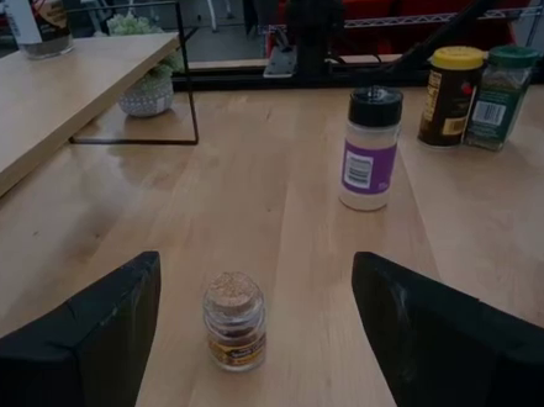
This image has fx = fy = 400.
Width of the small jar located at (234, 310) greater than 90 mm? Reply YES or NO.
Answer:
NO
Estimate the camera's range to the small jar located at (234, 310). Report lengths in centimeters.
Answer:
23.8
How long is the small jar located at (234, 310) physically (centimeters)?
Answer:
6.4
